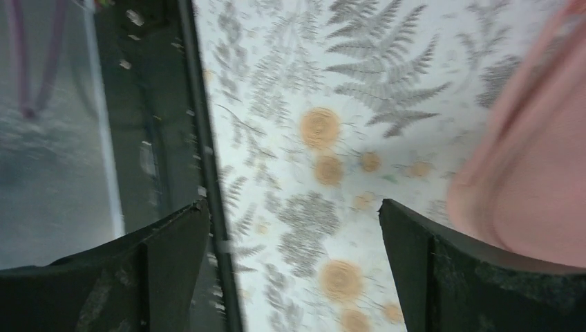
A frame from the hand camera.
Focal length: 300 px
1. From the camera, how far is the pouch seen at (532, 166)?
Approximately 9.3 inches
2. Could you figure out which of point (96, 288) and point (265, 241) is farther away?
Point (265, 241)
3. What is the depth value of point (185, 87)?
Approximately 13.1 inches
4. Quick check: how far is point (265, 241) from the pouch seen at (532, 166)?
Approximately 9.6 inches
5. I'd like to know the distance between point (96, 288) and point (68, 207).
Approximately 16.0 inches
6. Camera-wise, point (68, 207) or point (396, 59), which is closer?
Point (396, 59)
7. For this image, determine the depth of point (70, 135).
Approximately 15.0 inches
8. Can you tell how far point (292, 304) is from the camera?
Approximately 11.7 inches
